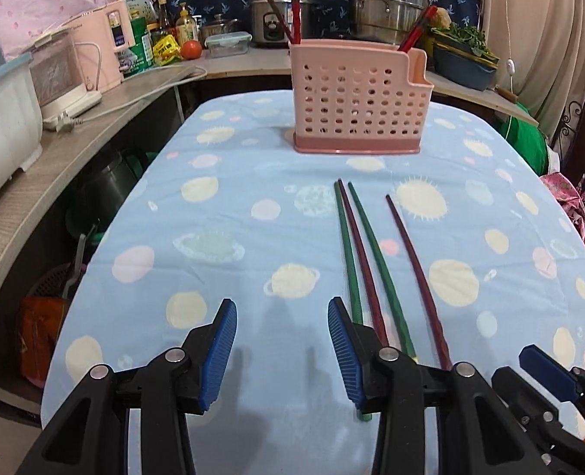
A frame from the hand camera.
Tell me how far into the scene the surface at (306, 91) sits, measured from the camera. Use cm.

Approximately 28.2 centimetres

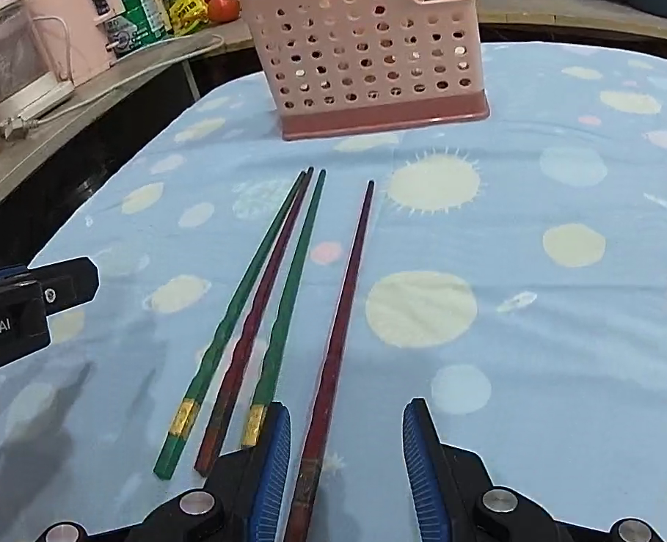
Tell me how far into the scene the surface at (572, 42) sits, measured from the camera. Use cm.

Approximately 54.5 centimetres

